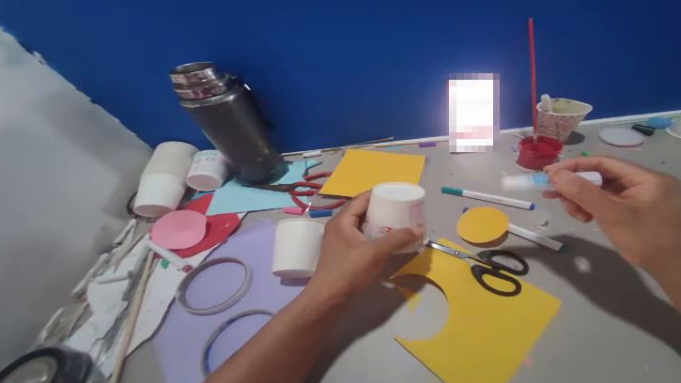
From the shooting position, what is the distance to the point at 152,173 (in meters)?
0.524

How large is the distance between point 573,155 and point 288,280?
0.498 meters

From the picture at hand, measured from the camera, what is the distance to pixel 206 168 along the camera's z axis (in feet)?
1.702

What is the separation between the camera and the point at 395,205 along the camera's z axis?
27.3 cm

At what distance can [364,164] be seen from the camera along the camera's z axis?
519 millimetres

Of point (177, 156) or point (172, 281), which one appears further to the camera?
point (177, 156)

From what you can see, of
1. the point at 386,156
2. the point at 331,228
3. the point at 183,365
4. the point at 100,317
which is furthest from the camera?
the point at 386,156

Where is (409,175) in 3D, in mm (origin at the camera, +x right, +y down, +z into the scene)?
(115, -36, 478)

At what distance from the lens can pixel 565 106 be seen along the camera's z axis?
1.428 ft

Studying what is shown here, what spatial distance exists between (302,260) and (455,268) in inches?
6.90

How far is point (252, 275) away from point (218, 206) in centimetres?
17.6

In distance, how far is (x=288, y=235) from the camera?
37.8 centimetres

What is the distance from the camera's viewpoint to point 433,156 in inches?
20.00

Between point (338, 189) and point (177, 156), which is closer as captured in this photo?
point (338, 189)

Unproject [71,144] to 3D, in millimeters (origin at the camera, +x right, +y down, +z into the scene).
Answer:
(-375, -91, 471)

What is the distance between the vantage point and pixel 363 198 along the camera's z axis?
297 millimetres

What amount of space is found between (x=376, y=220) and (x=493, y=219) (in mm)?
168

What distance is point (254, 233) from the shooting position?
17.67 inches

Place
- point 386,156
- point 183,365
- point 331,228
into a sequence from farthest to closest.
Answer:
point 386,156 → point 183,365 → point 331,228

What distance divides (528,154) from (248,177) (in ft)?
1.530

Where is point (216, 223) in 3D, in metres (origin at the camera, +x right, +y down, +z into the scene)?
(-0.180, 0.062, 0.478)

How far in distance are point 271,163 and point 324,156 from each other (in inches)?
3.97
